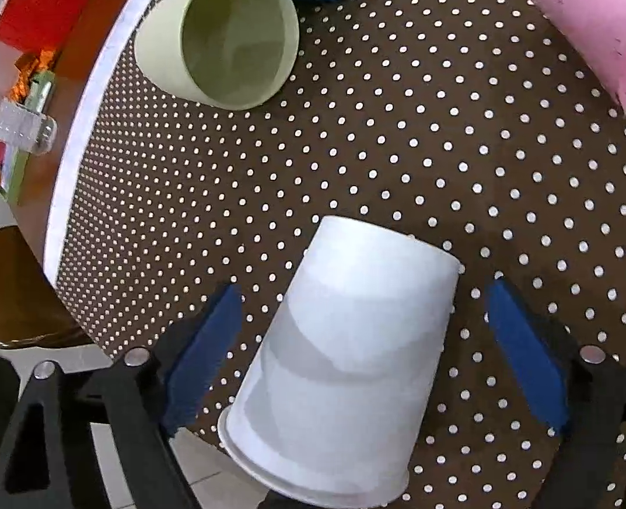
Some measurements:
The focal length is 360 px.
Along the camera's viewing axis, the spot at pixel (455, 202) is 141 mm out.
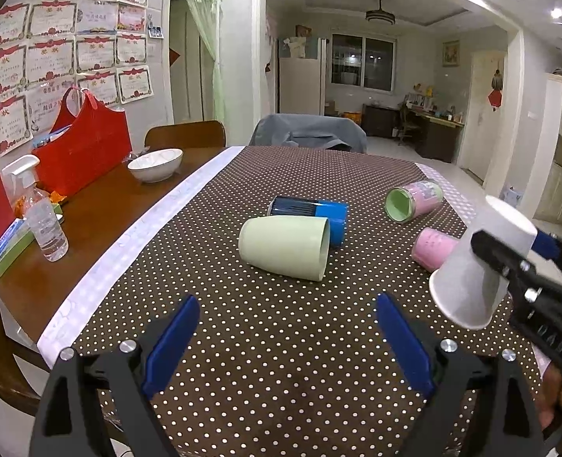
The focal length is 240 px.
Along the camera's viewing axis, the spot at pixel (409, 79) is 3780 mm out.
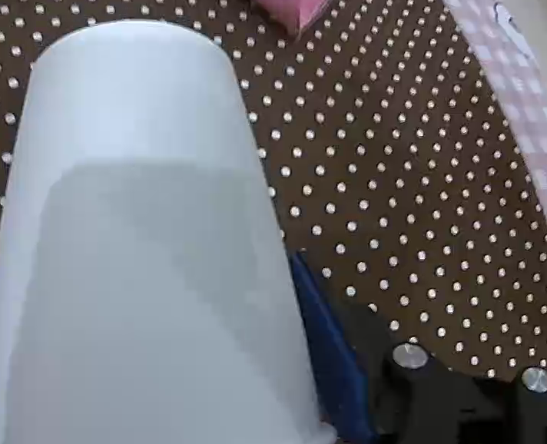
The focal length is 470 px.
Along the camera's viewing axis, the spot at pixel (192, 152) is 92 mm out.
